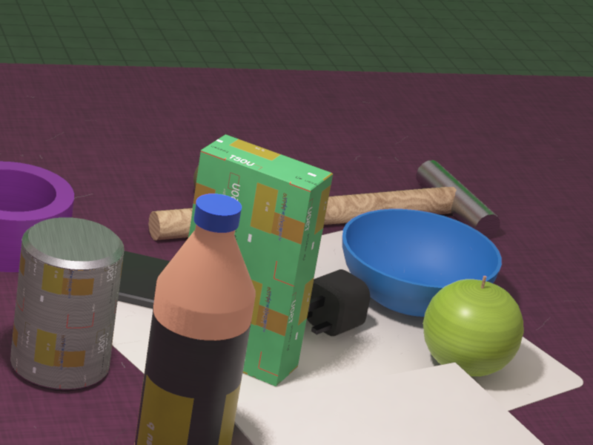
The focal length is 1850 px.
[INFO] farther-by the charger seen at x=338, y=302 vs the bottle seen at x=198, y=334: 0.26 meters
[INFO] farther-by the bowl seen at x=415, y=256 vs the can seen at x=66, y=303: 0.28 meters
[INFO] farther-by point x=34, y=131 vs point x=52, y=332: 0.41 meters
